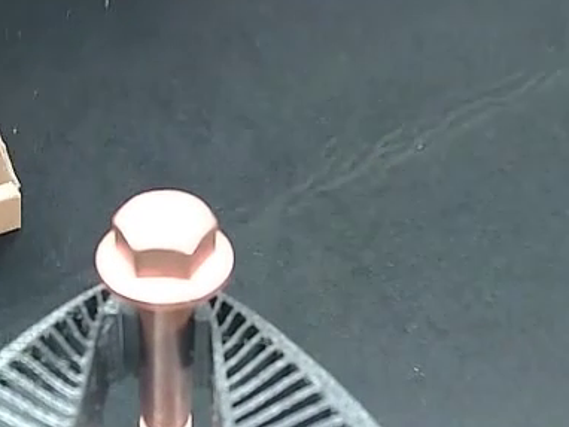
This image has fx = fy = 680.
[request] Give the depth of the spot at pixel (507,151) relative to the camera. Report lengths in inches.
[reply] 15.9 in
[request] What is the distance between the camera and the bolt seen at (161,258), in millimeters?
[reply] 104 mm
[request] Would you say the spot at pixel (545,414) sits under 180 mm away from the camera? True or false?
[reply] False
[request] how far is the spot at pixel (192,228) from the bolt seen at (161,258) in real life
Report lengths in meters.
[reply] 0.007 m
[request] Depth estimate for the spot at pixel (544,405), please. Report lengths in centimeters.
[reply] 35.3 cm
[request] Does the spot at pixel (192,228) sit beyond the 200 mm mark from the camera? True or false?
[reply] False
